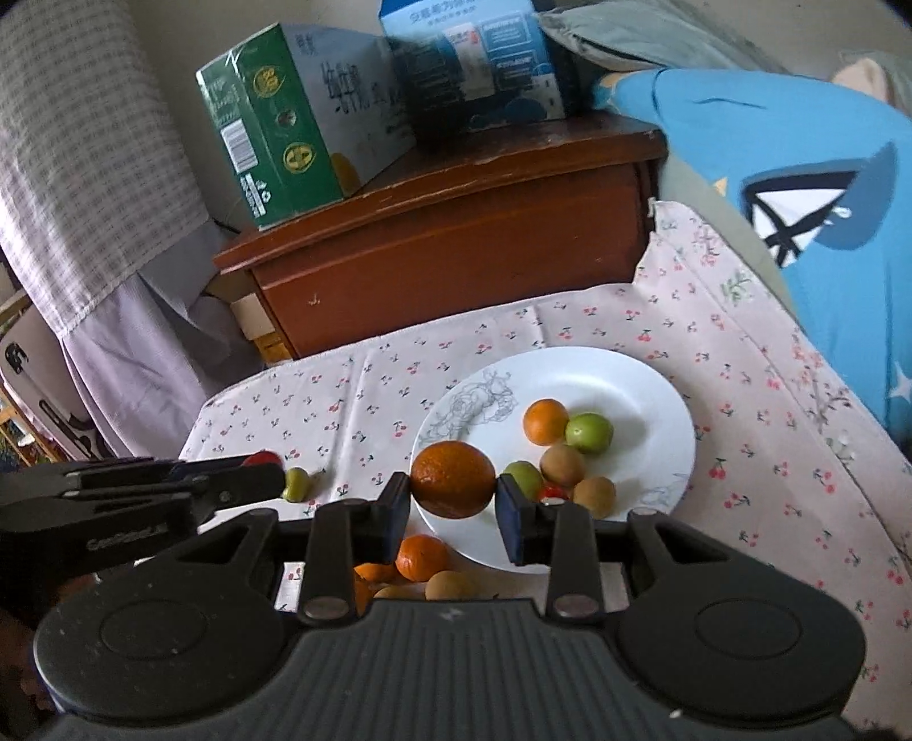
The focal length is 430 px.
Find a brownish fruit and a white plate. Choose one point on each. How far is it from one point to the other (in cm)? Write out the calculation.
Brownish fruit: pixel (454, 479), depth ≈ 13.7 cm
White plate: pixel (650, 454), depth ≈ 26.6 cm
Difference across the image ≈ 13.7 cm
Depth difference = 26.6 − 13.7 = 12.9 cm
Distance = √(difference across the image² + depth difference²) = √(13.7² + 12.9²) = 18.8 cm
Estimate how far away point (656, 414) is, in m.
0.285
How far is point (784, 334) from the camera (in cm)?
20.7
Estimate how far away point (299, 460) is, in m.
0.382
